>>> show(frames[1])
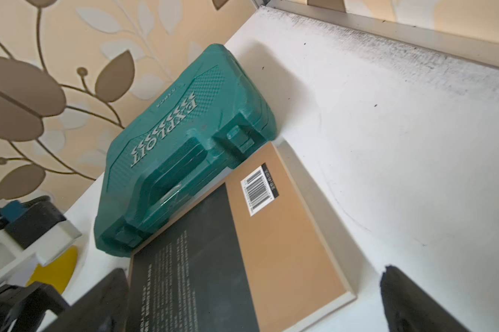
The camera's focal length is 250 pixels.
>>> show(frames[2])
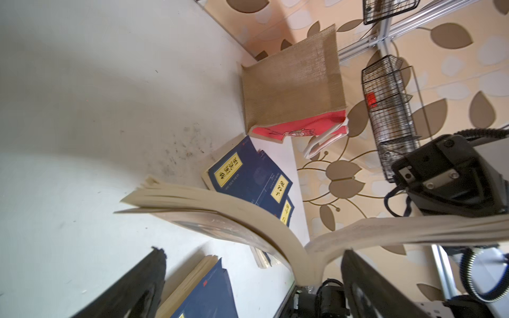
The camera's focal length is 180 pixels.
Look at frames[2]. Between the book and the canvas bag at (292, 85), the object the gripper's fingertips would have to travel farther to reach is the canvas bag.
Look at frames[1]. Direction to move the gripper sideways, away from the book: right.
